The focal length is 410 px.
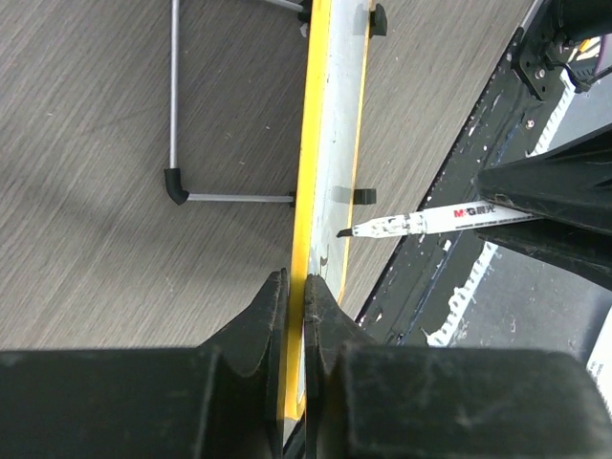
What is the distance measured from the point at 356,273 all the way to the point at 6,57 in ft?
0.99

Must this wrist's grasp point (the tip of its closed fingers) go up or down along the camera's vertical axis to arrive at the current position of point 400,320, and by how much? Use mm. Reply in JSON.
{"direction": "down", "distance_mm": 74}

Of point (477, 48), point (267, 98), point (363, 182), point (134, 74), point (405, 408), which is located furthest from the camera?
point (477, 48)

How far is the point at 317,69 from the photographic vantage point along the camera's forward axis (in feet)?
0.41

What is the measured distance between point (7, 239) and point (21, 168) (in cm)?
4.4

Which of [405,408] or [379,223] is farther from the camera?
[379,223]

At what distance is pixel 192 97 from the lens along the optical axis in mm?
290

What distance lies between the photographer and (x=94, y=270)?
272 millimetres

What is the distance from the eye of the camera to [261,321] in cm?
9.5

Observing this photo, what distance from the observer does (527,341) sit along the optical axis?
0.54 metres

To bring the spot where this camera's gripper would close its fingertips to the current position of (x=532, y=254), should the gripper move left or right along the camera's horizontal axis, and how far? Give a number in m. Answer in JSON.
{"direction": "right", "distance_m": 0.089}

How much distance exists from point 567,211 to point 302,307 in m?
0.10

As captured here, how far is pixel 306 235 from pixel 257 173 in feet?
0.66

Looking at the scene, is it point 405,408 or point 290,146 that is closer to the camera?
point 405,408

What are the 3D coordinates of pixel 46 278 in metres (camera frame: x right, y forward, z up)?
(-0.166, 0.259, -0.031)

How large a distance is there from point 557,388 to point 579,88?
0.61 m

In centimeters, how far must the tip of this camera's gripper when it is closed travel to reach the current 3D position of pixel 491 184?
8.3

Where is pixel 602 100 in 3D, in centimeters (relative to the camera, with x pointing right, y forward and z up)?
(39.7, 55.3, 17.2)

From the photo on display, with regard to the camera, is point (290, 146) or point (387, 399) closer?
point (387, 399)

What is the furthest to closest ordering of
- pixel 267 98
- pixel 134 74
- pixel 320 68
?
pixel 267 98 → pixel 134 74 → pixel 320 68

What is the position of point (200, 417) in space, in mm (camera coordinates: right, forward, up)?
(-8, 31, -14)

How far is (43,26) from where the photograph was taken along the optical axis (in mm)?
241

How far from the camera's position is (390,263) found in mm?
406

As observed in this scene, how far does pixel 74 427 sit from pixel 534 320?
23.87 inches

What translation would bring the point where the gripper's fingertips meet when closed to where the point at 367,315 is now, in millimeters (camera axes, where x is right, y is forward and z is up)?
(64, 248, -63)

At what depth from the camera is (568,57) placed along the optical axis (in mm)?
490

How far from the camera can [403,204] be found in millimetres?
402
